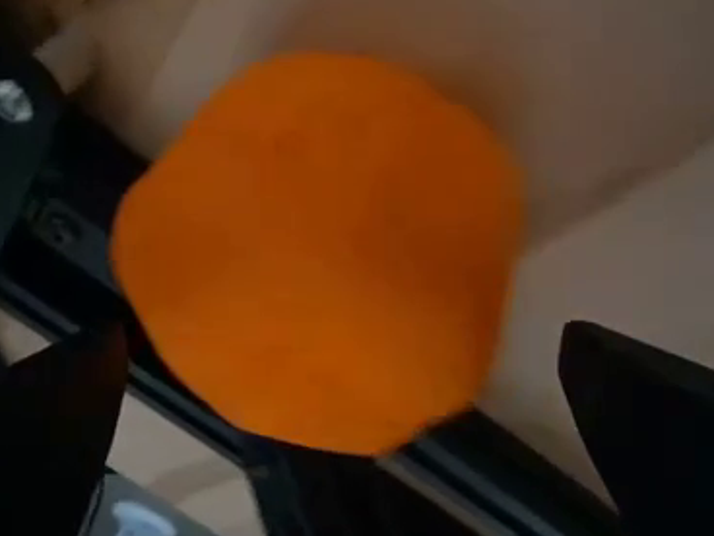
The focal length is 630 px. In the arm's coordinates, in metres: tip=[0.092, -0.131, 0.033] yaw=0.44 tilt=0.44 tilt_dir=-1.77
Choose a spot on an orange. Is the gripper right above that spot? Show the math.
Orange: pixel (319, 247)
Spot straight below the gripper: (353, 353)
Gap right in the picture ≈ -0.008 m
Gap up in the picture ≈ 0.018 m
Picture right, in the arm's axes = (cos(yaw), sin(yaw)) = (cos(0.44), sin(0.44)) = (0.905, 0.426)
Picture up, in the arm's axes = (-sin(yaw), cos(yaw)) = (-0.426, 0.905)
Move = gap right × picture right + gap up × picture up = -0.008 × (0.905, 0.426) + 0.018 × (-0.426, 0.905) = (-0.015, 0.013) m
New position = tip + move = (0.092, -0.131) + (-0.015, 0.013) = (0.077, -0.118) m
Distance to move = √((-0.015)² + 0.013²) = 0.01985 m
Lined up (within 0.02 m)? 0.01985 < 0.02, so yes
